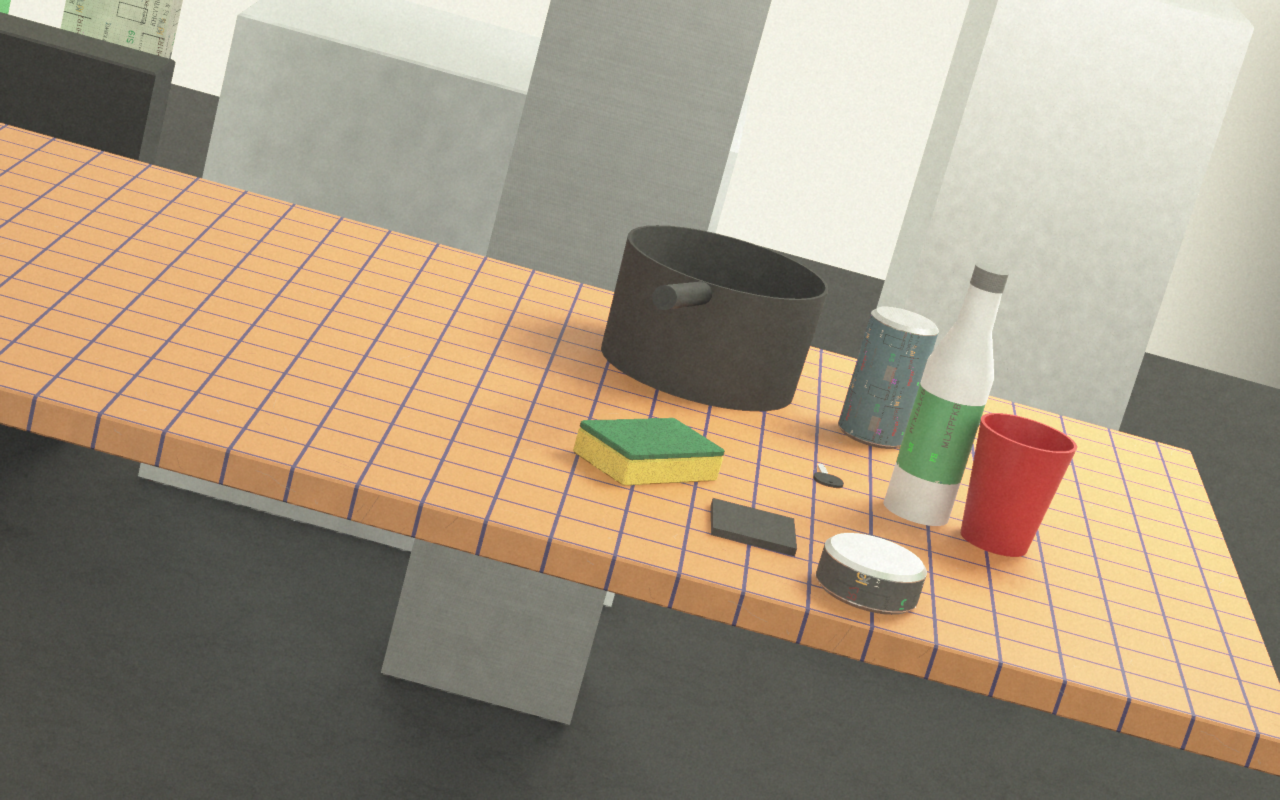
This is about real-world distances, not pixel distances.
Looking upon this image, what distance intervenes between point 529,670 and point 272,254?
1.392m

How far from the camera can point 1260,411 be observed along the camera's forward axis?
661.8cm

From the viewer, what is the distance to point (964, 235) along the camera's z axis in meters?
4.191

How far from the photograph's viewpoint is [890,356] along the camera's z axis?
2457 millimetres

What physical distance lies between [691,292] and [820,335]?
12.776 feet

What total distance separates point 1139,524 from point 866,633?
1.704 ft

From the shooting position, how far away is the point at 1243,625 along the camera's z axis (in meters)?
2.283

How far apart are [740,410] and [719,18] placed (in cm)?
117.3

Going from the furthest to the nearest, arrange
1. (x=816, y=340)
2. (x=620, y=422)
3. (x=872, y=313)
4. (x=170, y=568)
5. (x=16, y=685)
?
(x=816, y=340) → (x=170, y=568) → (x=16, y=685) → (x=872, y=313) → (x=620, y=422)

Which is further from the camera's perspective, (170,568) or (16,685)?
(170,568)

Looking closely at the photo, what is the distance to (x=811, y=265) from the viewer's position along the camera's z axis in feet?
22.410

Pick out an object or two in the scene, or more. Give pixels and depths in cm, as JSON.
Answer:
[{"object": "cup", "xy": [1013, 482], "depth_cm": 226.2}, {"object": "bottle", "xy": [948, 408], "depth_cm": 228.1}]

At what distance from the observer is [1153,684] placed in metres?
2.094

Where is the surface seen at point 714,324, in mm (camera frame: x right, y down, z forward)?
(69, -70, 2449)

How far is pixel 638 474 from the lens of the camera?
2211 millimetres

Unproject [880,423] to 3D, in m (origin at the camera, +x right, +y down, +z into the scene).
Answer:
(0.226, 0.022, 2.477)

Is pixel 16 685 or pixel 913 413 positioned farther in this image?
pixel 16 685

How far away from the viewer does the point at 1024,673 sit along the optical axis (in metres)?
2.051
